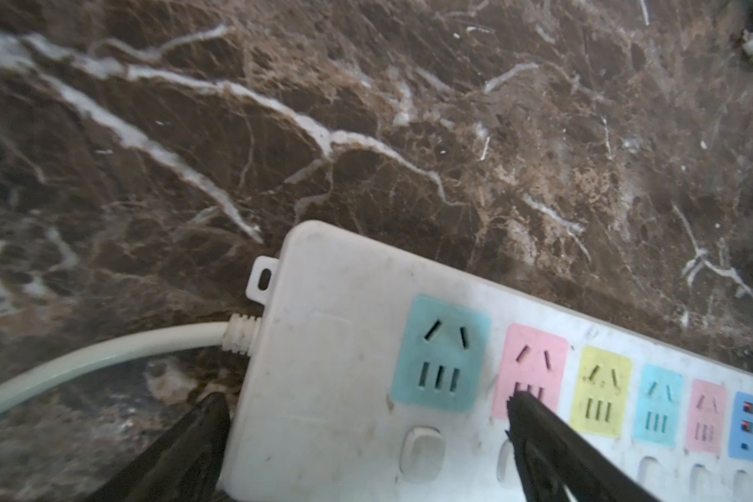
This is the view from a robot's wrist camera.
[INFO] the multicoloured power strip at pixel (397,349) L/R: right
